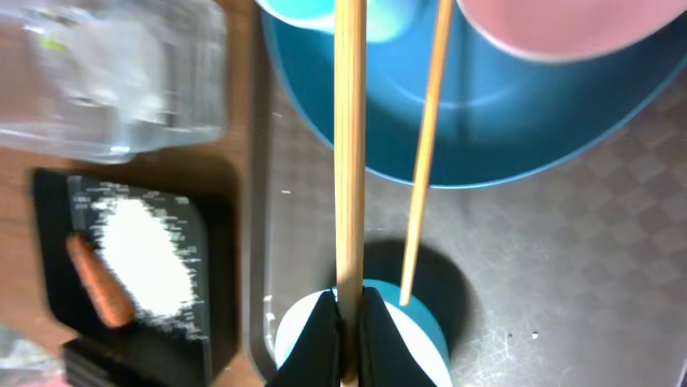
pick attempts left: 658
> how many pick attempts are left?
658 pick attempts
> In this photo, does the wooden chopstick at pixel (348, 161) lie less than 1 in from the point the shot was taken from? Write 1 for yes and 0 for no.
0
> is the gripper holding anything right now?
yes, it looks like it's holding a thin wooden stick between its black fingers.
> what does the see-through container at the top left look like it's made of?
clear plastic
> quick q: point (477, 144) under 20 in from the cam? Write 1 for yes and 0 for no.
1
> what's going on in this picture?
a black gripper is over a grey checkered surface with thin wooden sticks, a blue round dish and some other colourful items, with a black tray and a clear plastic container off to the left.
